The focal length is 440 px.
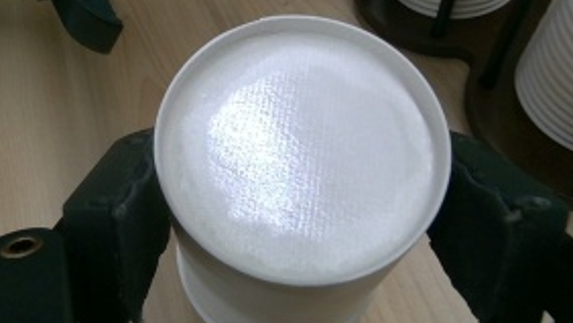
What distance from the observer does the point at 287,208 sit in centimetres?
8.0

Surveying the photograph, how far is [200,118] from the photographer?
0.085 metres

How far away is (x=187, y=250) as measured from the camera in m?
0.086

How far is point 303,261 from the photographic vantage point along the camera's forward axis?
0.076 m

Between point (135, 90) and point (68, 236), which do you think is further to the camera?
point (135, 90)

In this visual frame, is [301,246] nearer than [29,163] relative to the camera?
Yes

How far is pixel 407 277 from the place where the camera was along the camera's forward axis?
0.655 feet

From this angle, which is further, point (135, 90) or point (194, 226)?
point (135, 90)

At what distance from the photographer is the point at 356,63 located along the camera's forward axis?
92 mm

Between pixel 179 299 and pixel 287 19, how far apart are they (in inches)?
6.18

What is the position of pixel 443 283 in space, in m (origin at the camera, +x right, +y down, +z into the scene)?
(0.067, 0.052, 0.197)

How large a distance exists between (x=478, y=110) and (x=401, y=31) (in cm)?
6.0

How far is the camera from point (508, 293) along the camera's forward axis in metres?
0.075

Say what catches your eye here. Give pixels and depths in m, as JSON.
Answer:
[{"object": "cup", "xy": [299, 157], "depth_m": 0.084}]

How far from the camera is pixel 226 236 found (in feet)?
0.252

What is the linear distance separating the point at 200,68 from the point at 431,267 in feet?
0.499

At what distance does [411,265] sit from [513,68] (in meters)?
0.109

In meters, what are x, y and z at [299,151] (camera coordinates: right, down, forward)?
(0.002, -0.002, 0.084)
